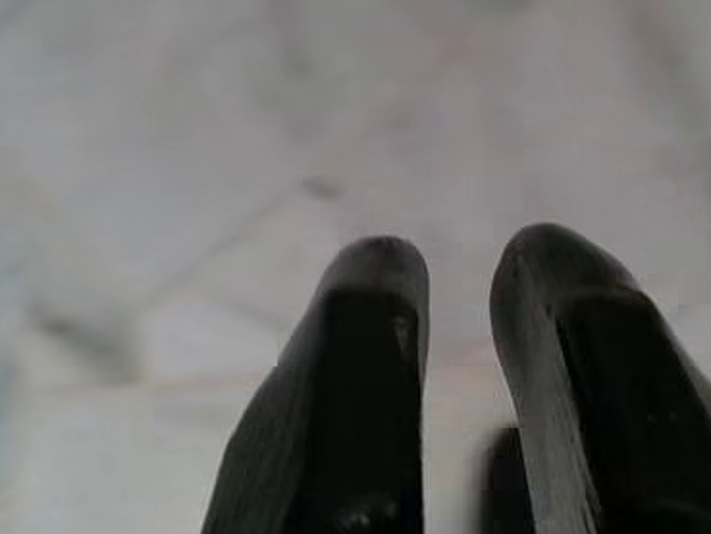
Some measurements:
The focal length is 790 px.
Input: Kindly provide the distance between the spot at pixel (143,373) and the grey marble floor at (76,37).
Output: 34.7 cm
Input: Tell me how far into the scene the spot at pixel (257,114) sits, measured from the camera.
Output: 78.3 cm
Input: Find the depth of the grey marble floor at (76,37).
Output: 80.3 cm
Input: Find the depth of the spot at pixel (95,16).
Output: 80.3 cm
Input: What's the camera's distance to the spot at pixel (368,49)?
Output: 78.2 cm
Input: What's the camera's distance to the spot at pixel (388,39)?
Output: 78.2 cm
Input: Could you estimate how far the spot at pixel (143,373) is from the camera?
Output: 75.3 cm
